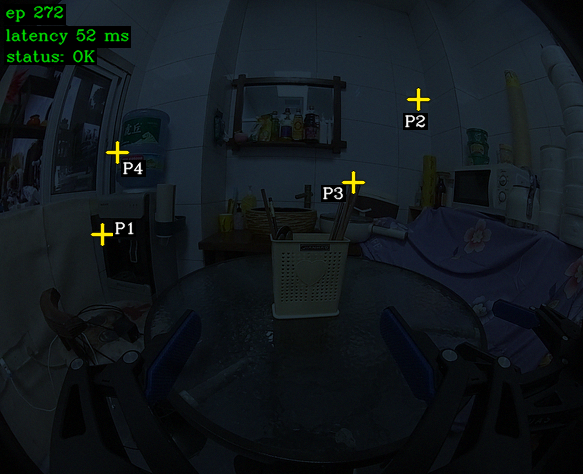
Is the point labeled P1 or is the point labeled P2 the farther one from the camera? the point labeled P2
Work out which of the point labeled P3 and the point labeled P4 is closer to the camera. the point labeled P4
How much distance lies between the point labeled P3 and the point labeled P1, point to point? 60.1 inches
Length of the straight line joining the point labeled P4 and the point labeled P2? 81.4 inches
